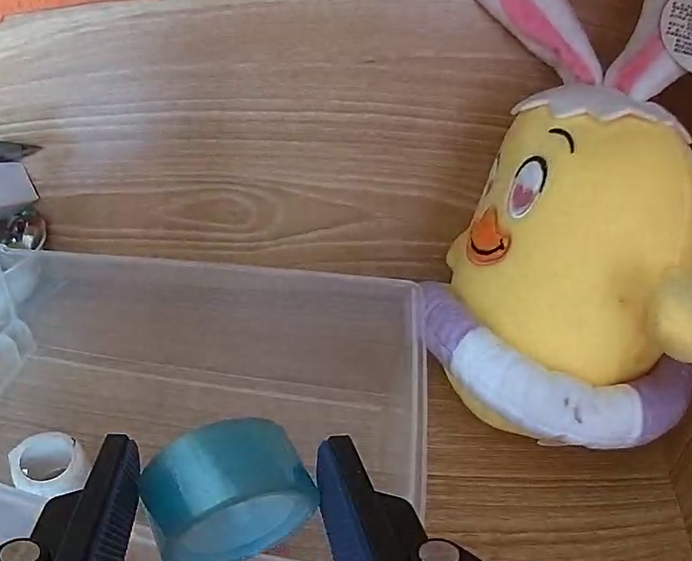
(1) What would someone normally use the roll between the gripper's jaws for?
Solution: Sticking or sealing things
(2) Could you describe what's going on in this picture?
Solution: A gripper with two dark jaws is at a translucent plastic container, with a teal roll of tape between the jaws and a smaller white roll nearby. To the right sits a yellow chick plush with bunny ears. Everything rests on a wood-grain surface, with a few small items at the left edge.
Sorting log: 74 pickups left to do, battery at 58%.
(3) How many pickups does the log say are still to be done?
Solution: 74 pickups
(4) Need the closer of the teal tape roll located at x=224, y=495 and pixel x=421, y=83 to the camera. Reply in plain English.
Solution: the teal tape roll located at x=224, y=495
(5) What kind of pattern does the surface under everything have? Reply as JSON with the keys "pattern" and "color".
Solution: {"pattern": "wood grain", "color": "brown"}
